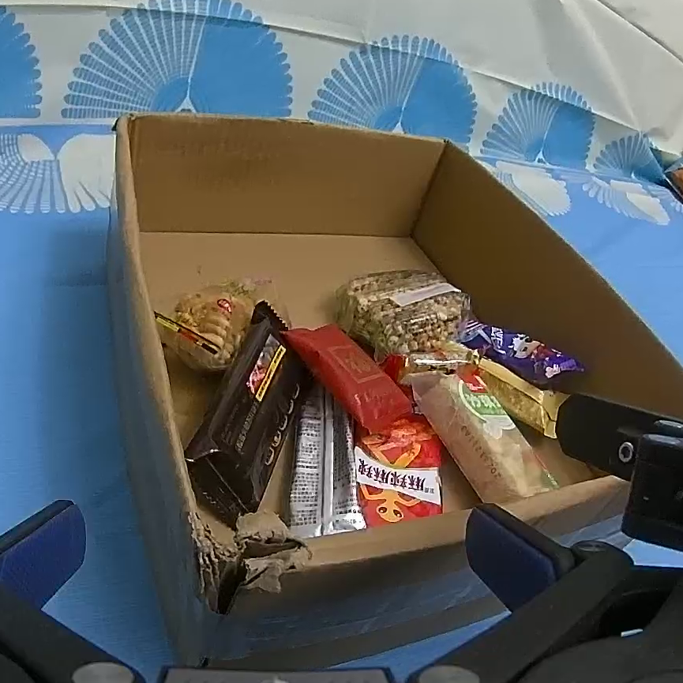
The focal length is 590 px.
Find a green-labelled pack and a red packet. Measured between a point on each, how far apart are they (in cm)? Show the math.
Green-labelled pack: at (485, 432), depth ≈ 30.8 cm
Red packet: at (351, 377), depth ≈ 32.1 cm
Difference in the image plane ≈ 8.0 cm
Depth difference = 32.1 − 30.8 = 1.3 cm
Distance = √(difference in the image plane² + depth difference²) = √(8.0² + 1.3²) = 8.1 cm
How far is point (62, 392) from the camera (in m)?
0.355
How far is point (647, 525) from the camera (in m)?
0.111
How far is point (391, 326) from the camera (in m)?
0.363
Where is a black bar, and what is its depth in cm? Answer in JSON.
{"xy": [253, 412], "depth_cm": 29.2}
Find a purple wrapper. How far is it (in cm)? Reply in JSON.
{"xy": [521, 349], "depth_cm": 36.8}
